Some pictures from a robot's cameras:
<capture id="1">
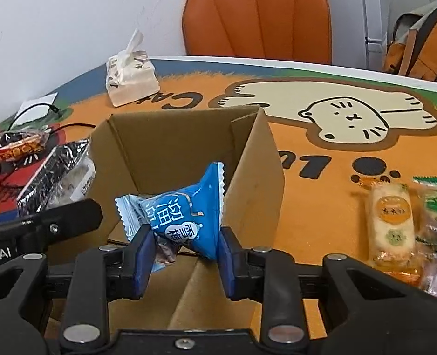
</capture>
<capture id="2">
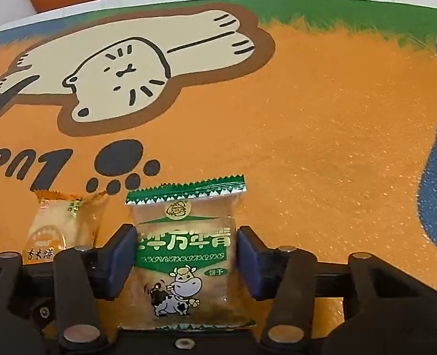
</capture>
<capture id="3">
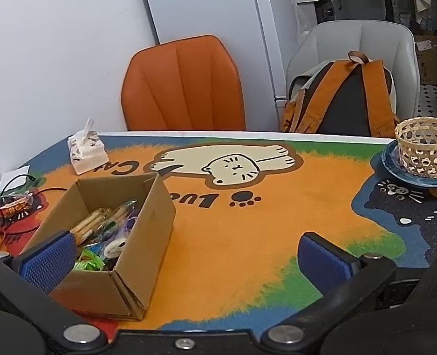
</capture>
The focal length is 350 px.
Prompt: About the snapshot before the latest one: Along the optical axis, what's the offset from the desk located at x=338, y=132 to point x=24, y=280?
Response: -11.6 cm

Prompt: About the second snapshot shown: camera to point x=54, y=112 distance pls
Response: 28.8 cm

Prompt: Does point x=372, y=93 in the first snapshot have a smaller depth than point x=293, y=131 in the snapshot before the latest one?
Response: no

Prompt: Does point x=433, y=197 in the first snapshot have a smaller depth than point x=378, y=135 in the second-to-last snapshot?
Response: no

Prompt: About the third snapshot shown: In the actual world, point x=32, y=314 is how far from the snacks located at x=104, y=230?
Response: 45.1 cm

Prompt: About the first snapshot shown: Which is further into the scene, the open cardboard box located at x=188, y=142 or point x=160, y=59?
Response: point x=160, y=59

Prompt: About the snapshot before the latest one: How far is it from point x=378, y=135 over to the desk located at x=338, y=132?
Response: 2.5 cm

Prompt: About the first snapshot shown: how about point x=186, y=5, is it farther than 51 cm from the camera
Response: yes

